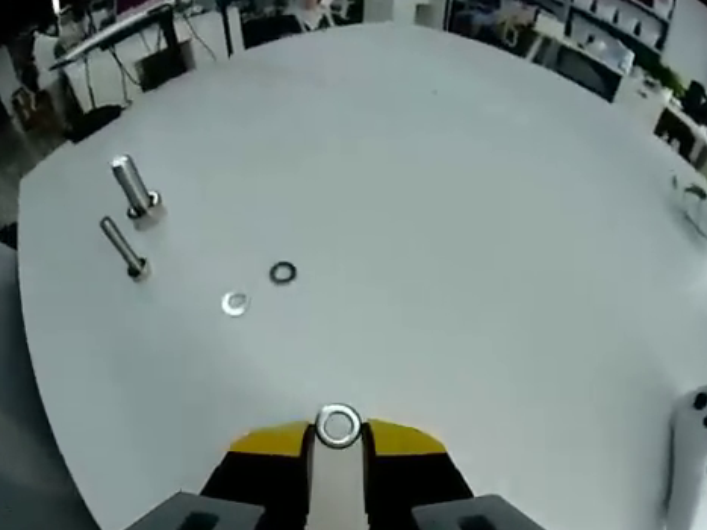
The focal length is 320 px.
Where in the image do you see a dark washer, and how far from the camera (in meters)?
[282, 273], 0.214 meters

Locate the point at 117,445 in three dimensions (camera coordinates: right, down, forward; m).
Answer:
(-0.141, 0.109, 0.132)

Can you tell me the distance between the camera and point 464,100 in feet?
1.35

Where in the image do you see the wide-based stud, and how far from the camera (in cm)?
[137,191], 21.6 cm

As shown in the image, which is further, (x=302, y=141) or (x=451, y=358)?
(x=302, y=141)

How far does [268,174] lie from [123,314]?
0.577ft

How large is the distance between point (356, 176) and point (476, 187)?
11.2cm

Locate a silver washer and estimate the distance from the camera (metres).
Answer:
(235, 303), 0.198 metres

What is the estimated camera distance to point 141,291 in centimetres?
20.1

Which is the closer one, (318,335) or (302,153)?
(318,335)

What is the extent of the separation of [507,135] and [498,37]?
4.45m

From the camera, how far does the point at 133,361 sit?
6.61 inches

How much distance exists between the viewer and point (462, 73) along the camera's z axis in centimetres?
50.5

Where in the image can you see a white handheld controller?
[697,448]

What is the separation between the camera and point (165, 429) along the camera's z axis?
0.14 metres

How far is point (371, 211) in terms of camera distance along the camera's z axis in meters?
0.25

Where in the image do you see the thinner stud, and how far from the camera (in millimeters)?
(126, 247), 187 millimeters

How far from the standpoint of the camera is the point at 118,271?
21.1cm

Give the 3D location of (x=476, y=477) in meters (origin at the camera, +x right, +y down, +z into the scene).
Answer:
(0.069, 0.113, 0.136)

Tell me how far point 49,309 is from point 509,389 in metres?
0.36

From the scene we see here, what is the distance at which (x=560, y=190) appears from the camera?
0.959 feet

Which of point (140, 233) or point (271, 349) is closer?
point (271, 349)
